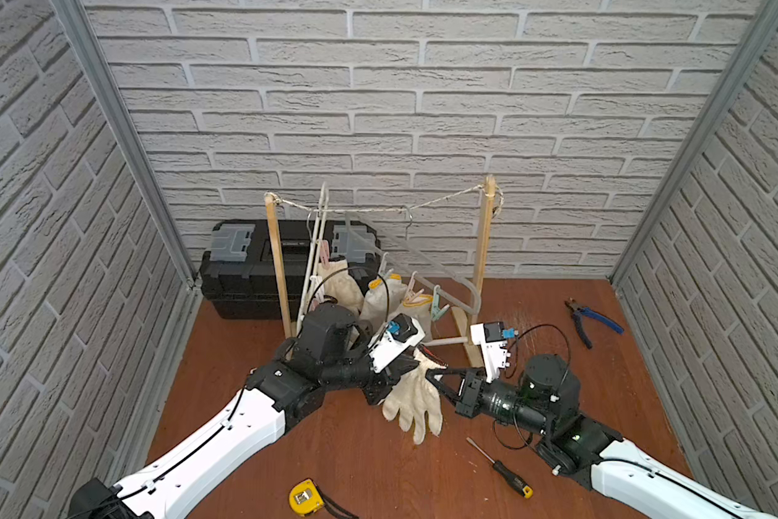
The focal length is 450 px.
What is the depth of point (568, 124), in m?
0.94
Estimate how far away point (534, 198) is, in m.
1.09
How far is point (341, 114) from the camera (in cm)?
92.7
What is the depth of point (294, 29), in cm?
80.1
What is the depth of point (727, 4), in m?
0.77
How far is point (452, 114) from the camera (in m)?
0.93
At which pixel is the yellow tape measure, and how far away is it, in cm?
(306, 497), 83.2 cm
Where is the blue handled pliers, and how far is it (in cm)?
(579, 312), 114.7 cm
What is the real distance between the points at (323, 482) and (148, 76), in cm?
85.9
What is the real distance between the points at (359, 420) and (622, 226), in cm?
82.1
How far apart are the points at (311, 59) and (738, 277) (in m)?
0.90
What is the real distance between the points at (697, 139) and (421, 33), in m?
0.61
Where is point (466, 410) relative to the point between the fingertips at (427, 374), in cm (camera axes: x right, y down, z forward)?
4.9, 4.3, -8.3
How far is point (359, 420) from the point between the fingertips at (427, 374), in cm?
28.3
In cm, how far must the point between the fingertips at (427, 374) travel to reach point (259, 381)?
29.2
